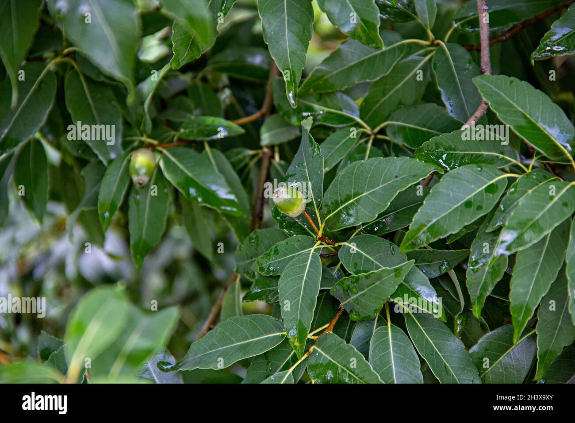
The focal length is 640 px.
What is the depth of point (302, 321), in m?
0.32
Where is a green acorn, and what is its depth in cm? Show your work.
Position in the image: (142, 166)
Opposite edges: (138, 186), (145, 148)
Size in pixels = √((145 - 138)² + (186 - 148)²) = 39 px
Physical size ≈ 2.5 cm
Depth = focal length × physical size / size in pixels = 640 × 2.5 / 39 = 41.0 cm
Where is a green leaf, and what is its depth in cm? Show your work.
Position in the image: (536, 274)
Opposite edges: (514, 341), (568, 219)
Size in pixels = √((568 - 514)² + (341 - 219)²) = 133 px
Physical size ≈ 6.6 cm
Depth = focal length × physical size / size in pixels = 640 × 6.6 / 133 = 31.8 cm
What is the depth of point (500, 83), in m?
0.33
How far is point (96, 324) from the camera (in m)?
0.25
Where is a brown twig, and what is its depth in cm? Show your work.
Position in the image: (216, 309)
Opposite edges: (198, 339), (235, 273)
Size in pixels = √((235 - 198)² + (339 - 273)²) = 76 px
Physical size ≈ 5.2 cm
Depth = focal length × physical size / size in pixels = 640 × 5.2 / 76 = 43.8 cm
